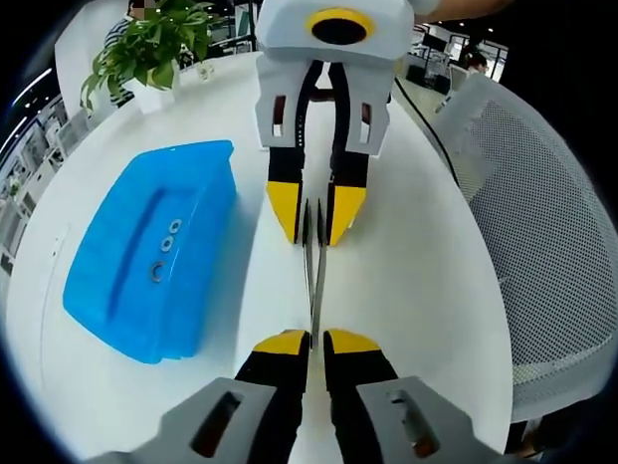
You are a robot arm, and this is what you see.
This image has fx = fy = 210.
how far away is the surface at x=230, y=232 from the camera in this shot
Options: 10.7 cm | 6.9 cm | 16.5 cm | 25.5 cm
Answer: 16.5 cm
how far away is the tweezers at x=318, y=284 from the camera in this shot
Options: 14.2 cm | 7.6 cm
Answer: 14.2 cm
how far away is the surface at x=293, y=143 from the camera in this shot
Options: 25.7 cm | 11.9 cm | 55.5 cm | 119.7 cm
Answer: 11.9 cm
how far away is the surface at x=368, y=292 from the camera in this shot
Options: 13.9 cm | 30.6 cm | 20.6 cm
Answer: 13.9 cm
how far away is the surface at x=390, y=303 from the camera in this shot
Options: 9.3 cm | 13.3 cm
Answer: 13.3 cm
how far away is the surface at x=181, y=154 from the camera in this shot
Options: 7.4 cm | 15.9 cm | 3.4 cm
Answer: 15.9 cm
